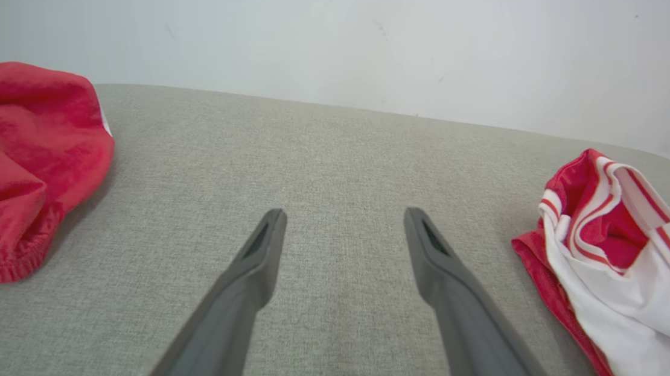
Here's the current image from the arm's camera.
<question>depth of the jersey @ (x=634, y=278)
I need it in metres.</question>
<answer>About 0.162 metres.</answer>
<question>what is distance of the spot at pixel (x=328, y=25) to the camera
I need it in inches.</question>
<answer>About 22.5 inches.</answer>
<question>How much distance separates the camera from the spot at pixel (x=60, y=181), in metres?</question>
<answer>About 0.182 metres.</answer>
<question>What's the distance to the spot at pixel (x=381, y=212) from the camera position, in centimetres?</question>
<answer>About 22.8 centimetres.</answer>
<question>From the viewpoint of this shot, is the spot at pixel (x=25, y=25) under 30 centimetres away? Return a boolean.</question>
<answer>False</answer>
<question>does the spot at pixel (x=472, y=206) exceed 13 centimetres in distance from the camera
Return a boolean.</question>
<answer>True</answer>
